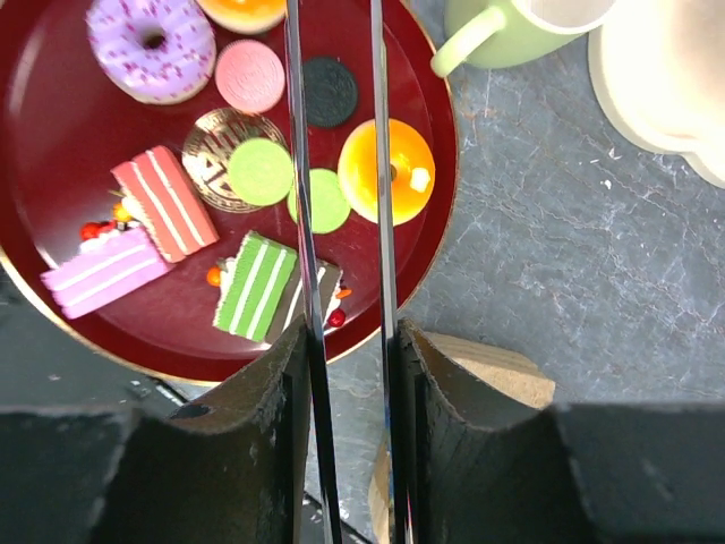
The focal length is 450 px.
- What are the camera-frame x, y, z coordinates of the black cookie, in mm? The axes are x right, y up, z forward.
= (-20, 124, 295)
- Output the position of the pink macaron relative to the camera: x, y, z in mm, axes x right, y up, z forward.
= (-72, 133, 289)
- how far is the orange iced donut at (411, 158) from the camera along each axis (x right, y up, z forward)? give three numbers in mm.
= (34, 77, 295)
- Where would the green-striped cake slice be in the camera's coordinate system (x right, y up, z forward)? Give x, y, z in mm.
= (-63, 5, 288)
